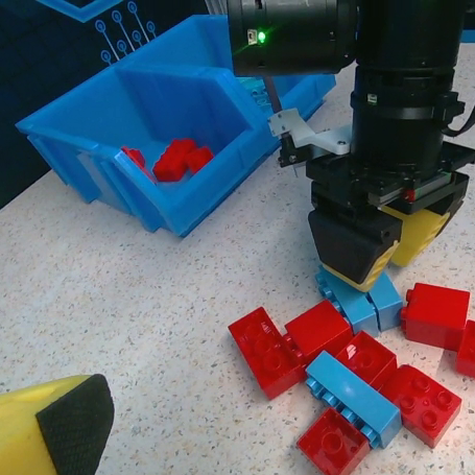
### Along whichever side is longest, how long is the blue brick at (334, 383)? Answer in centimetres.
Estimated 6.7 centimetres.

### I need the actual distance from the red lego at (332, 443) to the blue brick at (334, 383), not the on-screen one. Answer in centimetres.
3.5 centimetres

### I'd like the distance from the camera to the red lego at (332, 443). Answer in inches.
Depth: 9.7 inches.

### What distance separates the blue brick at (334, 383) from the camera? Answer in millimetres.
Maybe 260 millimetres.

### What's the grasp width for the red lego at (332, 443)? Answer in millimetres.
Best guess: 34 millimetres.

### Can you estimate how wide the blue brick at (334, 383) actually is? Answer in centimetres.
2.3 centimetres or so.

